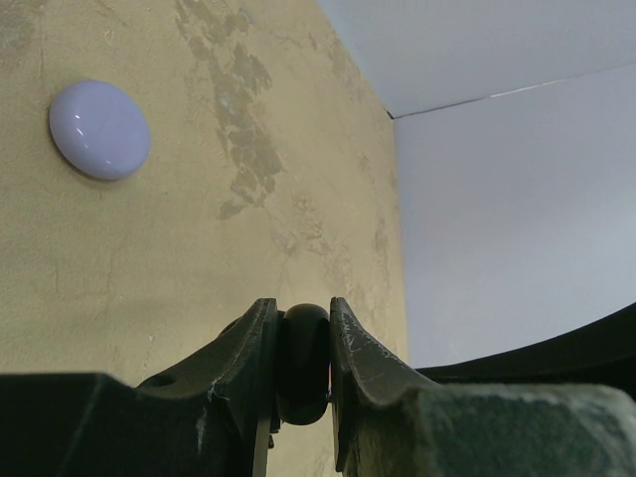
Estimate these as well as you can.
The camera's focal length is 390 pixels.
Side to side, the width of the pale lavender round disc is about 0.047 meters.
